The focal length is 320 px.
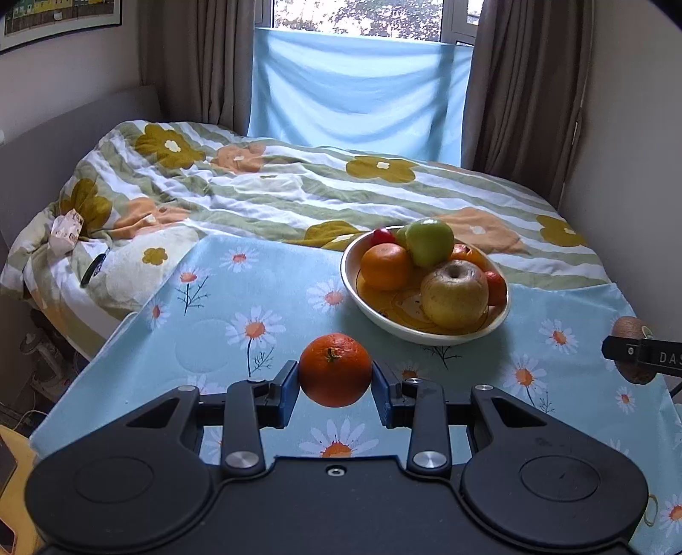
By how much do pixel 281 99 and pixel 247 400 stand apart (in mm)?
1750

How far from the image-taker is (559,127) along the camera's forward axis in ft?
3.504

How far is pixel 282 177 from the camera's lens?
3.440 feet

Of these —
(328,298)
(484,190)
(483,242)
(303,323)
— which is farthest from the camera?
(484,190)

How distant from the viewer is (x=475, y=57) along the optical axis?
1.011 meters

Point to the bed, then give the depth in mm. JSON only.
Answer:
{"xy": [299, 188], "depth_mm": 1004}

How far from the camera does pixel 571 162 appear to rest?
3.569 ft

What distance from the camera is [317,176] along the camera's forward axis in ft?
3.480

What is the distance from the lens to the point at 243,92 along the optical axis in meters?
1.364

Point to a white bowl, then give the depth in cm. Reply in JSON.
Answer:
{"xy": [426, 337], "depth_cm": 28.2}

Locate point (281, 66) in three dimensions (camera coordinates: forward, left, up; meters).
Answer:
(1.320, 0.285, 1.190)

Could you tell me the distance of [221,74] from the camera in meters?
1.233

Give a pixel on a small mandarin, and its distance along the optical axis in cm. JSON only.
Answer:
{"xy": [336, 369], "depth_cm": 13.4}

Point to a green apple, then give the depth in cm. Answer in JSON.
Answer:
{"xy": [429, 241], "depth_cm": 32.5}

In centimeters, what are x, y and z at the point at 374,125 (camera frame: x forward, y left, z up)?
(146.4, -19.6, 87.7)

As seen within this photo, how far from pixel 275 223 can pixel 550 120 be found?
1.354 m

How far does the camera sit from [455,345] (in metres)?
0.319

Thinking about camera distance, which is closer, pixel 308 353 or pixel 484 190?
pixel 308 353

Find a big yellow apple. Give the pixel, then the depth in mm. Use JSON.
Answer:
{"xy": [454, 295], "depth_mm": 289}

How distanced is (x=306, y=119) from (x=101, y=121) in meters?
1.042

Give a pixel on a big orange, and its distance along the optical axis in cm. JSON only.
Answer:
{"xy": [386, 266], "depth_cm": 34.1}

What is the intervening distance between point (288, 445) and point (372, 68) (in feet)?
5.361

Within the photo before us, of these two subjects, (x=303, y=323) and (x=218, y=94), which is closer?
(x=303, y=323)
